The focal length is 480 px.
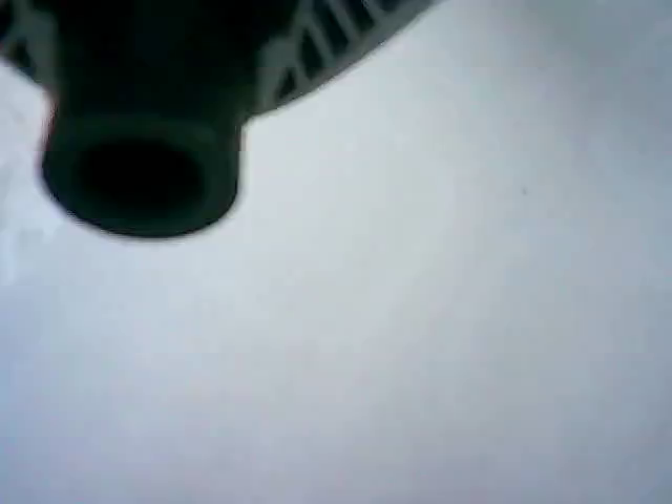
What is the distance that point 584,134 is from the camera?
0.813 ft

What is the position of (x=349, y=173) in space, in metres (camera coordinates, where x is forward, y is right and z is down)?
(0.244, 0.010, -0.036)

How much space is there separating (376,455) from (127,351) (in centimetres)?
15.2

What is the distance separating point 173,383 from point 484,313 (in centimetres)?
17.5

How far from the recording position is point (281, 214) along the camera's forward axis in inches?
9.68

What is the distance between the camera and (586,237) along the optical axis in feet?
0.853

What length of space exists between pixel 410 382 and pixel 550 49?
0.622 ft

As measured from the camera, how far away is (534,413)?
0.922 feet

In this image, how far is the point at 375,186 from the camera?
246 mm

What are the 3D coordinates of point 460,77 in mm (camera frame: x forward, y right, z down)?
(237, 65, -83)

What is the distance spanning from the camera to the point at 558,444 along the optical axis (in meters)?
0.287

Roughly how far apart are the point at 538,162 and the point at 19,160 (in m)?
0.259

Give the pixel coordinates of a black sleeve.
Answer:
(138, 179)

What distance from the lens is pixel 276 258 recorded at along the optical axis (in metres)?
0.251

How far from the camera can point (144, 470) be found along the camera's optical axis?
0.891 feet
